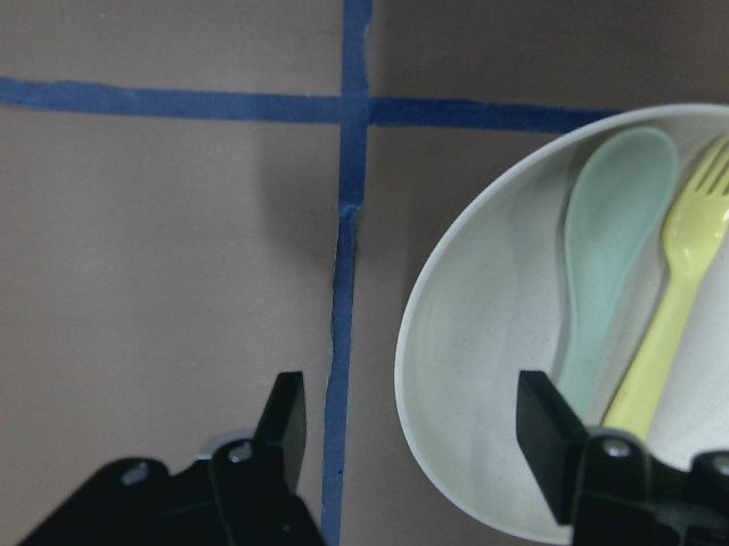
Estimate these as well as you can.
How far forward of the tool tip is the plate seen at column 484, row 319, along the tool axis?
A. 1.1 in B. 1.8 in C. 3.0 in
C. 3.0 in
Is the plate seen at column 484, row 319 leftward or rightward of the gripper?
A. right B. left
A. right
